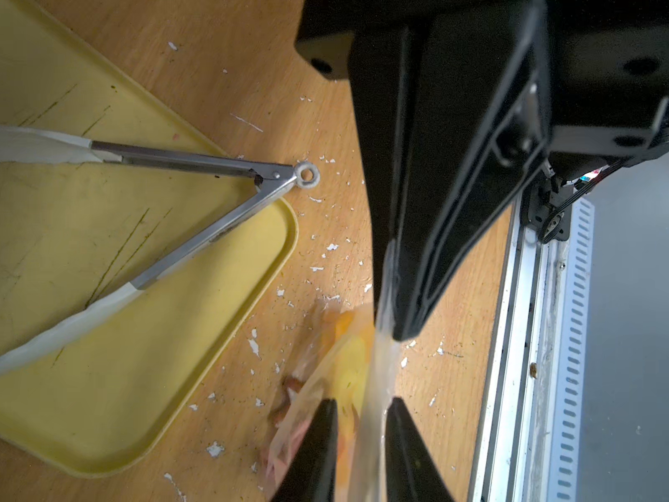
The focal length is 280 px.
Q1. Please report the distance between the fingertips and the yellow tray at 53,232.
A1. Around 24.8 cm to the yellow tray at 53,232.

